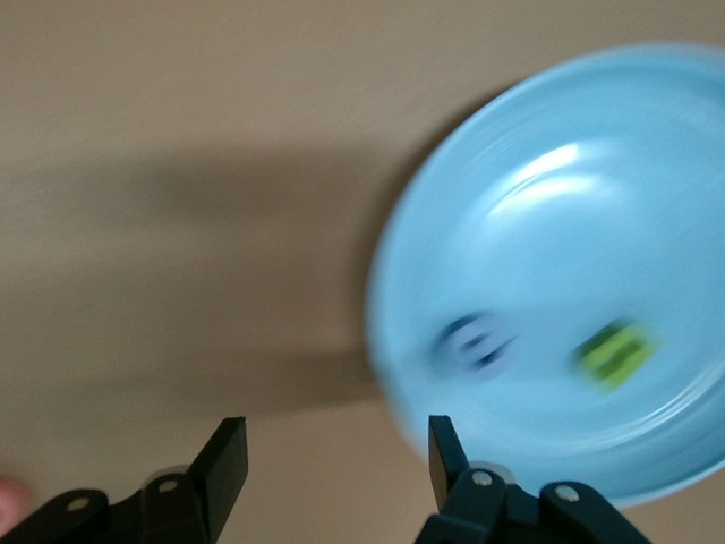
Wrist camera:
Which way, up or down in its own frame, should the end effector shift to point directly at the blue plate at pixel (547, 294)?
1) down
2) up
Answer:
2) up
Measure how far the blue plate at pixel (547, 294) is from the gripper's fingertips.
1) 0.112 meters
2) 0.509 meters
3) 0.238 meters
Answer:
1) 0.112 meters
